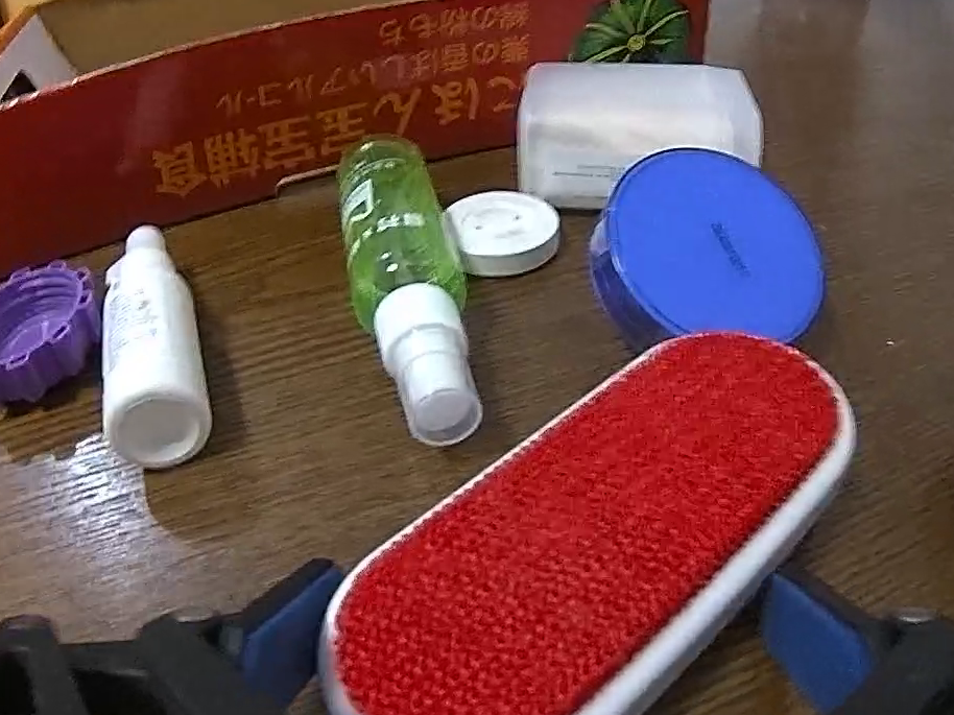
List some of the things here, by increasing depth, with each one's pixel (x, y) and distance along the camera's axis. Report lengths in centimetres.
- white plastic bottle: [157, 411]; 17.3 cm
- white round cap: [421, 337]; 18.7 cm
- green spray bottle: [407, 279]; 20.1 cm
- blue round lid: [701, 240]; 20.6 cm
- white round cap: [496, 234]; 24.9 cm
- clear plastic container: [581, 125]; 25.5 cm

